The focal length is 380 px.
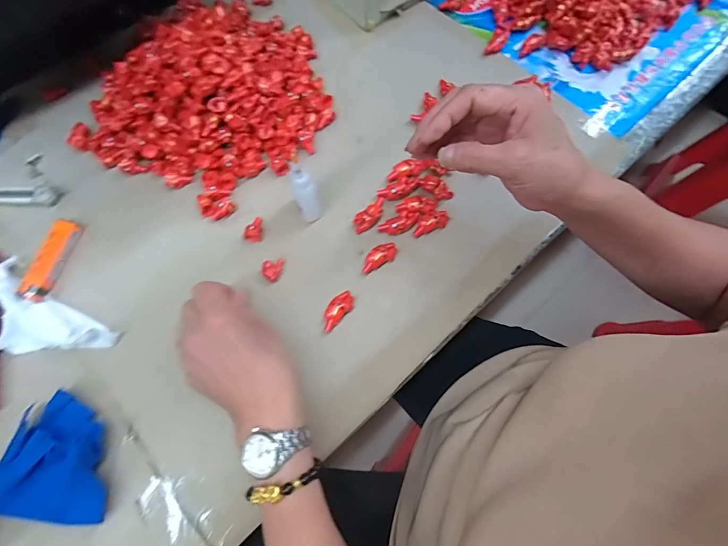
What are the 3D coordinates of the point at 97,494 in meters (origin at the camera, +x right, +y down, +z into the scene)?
(-0.212, 0.176, 0.298)

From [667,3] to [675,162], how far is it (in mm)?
891

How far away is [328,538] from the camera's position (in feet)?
0.88

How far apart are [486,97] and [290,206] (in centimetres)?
21.2

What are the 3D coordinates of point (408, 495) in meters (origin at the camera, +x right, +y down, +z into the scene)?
(0.046, 0.233, 0.393)

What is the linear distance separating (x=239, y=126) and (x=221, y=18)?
0.471 feet

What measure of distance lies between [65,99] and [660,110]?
693 millimetres

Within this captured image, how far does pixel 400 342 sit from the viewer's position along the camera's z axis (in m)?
0.36

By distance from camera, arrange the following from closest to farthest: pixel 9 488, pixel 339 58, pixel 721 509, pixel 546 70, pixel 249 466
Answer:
pixel 721 509 → pixel 249 466 → pixel 9 488 → pixel 546 70 → pixel 339 58

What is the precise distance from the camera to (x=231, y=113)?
0.39 m

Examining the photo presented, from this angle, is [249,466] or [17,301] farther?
[17,301]

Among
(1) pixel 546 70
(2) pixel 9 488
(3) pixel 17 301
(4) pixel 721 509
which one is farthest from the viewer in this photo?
(1) pixel 546 70

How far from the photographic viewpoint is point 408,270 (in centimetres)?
37.1

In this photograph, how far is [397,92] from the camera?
0.51 metres

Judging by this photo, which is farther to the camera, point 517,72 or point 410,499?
point 517,72

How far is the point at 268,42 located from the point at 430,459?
505 millimetres

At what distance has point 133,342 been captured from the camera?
346 millimetres

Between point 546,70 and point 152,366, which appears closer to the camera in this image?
point 152,366

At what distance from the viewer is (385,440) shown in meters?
1.00

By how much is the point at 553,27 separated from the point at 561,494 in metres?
0.49

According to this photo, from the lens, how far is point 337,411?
0.33m

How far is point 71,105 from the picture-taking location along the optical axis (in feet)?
1.42

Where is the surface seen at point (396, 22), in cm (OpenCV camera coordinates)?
(4.1, -31.4, 47.1)
